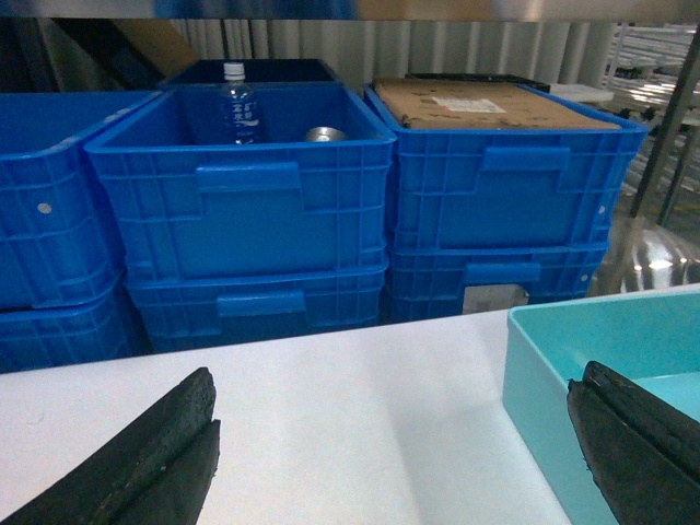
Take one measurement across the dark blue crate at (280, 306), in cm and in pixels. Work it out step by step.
Physical span ≈ 29.2 cm
Endpoints: (143, 316), (379, 299)
Apparent span = √((379 - 143)² + (316 - 299)²) = 237 px
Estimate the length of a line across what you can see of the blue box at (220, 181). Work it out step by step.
Physical span ≈ 29.2 cm
Endpoints: (108, 189), (386, 171)
Apparent span = √((386 - 108)² + (189 - 171)²) = 279 px
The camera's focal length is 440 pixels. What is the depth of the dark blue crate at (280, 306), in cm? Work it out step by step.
Depth = focal length × physical span / apparent span = 440 × 29.2 / 237 = 54.2 cm
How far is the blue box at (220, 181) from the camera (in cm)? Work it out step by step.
Depth = focal length × physical span / apparent span = 440 × 29.2 / 279 = 46.1 cm
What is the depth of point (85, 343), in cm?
48.8
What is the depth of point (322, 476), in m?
0.361
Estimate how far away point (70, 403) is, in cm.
42.9
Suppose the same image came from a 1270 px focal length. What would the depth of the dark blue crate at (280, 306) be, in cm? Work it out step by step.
Depth = focal length × physical span / apparent span = 1270 × 29.2 / 237 = 156.5 cm
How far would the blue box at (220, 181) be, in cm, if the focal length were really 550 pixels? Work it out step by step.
Depth = focal length × physical span / apparent span = 550 × 29.2 / 279 = 57.6 cm
